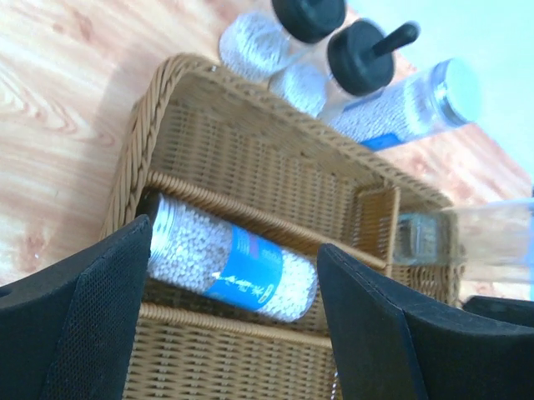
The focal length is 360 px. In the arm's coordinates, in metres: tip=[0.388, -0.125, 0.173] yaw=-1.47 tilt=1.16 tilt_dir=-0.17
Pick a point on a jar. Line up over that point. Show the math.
Jar: pixel (211, 258)
Where the gripper would land: (128, 261)
Offset right in the image ≈ 0.040 m
Offset up in the image ≈ 0.002 m
Image right, in the arm's axes = (cos(yaw), sin(yaw)) = (cos(-1.47), sin(-1.47)) = (0.101, -0.995)
Image up, in the arm's axes = (-sin(yaw), cos(yaw)) = (0.995, 0.101)
Move = offset right × image right + offset up × image up = 0.040 × (0.101, -0.995) + 0.002 × (0.995, 0.101) = (0.006, -0.040) m
New position = tip + move = (0.388, -0.125) + (0.006, -0.040) = (0.394, -0.165) m
Length of the move = √(0.006² + (-0.040)²) = 0.040 m
Lined up before moving (within 0.02 m)? 0.040 ≥ 0.02, so no
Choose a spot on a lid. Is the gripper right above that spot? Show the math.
Lid: pixel (309, 18)
Where the gripper would land: (128, 261)
Offset right in the image ≈ 0.093 m
Offset up in the image ≈ 0.186 m
Image right, in the arm's axes = (cos(yaw), sin(yaw)) = (cos(-1.47), sin(-1.47)) = (0.101, -0.995)
Image up, in the arm's axes = (-sin(yaw), cos(yaw)) = (0.995, 0.101)
Move = offset right × image right + offset up × image up = 0.093 × (0.101, -0.995) + 0.186 × (0.995, 0.101) = (0.194, -0.074) m
New position = tip + move = (0.388, -0.125) + (0.194, -0.074) = (0.582, -0.199) m
Length of the move = √(0.194² + (-0.074)²) = 0.208 m
Lined up (within 0.02 m)? 0.208 ≥ 0.02, so no
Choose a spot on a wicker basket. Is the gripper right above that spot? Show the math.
Wicker basket: pixel (224, 147)
Where the gripper would land: (128, 261)
Offset right in the image ≈ 0.076 m
Offset up in the image ≈ 0.108 m
Image right, in the arm's axes = (cos(yaw), sin(yaw)) = (cos(-1.47), sin(-1.47)) = (0.101, -0.995)
Image up, in the arm's axes = (-sin(yaw), cos(yaw)) = (0.995, 0.101)
Move = offset right × image right + offset up × image up = 0.076 × (0.101, -0.995) + 0.108 × (0.995, 0.101) = (0.115, -0.065) m
New position = tip + move = (0.388, -0.125) + (0.115, -0.065) = (0.503, -0.190) m
Length of the move = √(0.115² + (-0.065)²) = 0.132 m
Lined up (within 0.02 m)? 0.132 ≥ 0.02, so no
